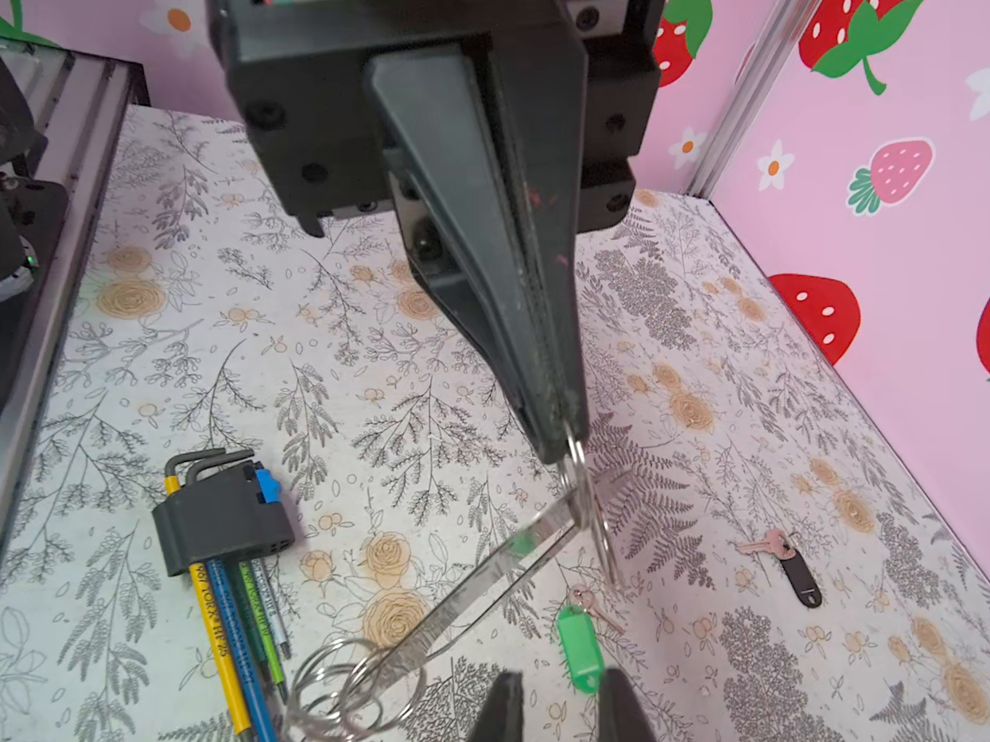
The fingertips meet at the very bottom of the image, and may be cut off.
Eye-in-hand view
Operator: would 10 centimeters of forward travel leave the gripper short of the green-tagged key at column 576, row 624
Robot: yes
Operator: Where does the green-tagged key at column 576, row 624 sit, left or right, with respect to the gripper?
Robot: right
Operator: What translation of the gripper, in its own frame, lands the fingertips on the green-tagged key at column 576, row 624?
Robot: right 1.4 centimeters, down 18.3 centimeters and forward 17.9 centimeters
